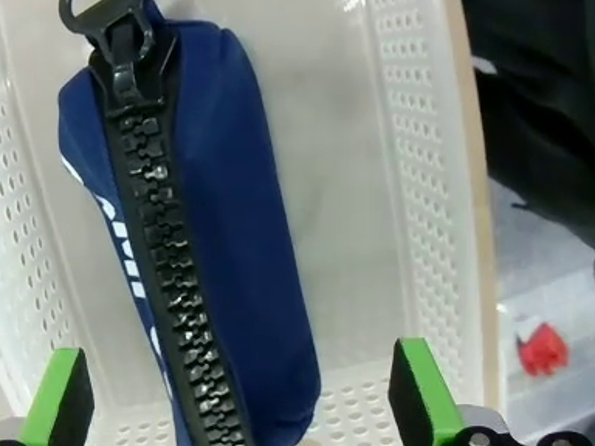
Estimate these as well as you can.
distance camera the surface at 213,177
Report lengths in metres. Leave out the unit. 0.206
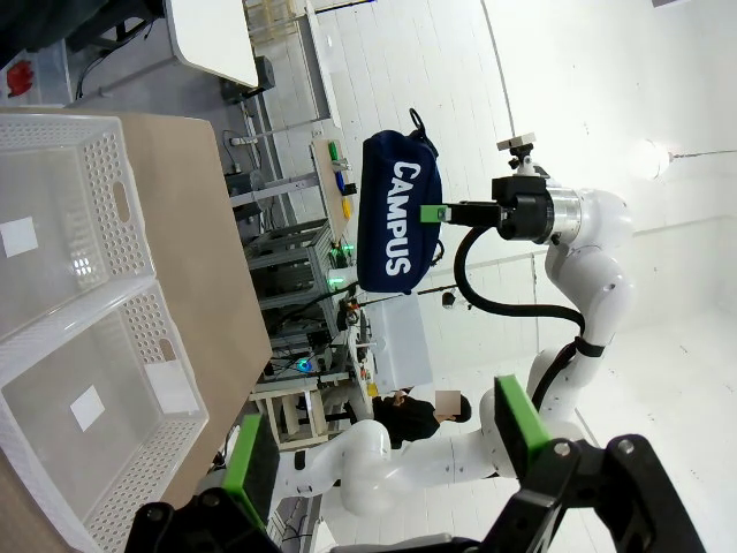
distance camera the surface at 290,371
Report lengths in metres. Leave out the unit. 2.410
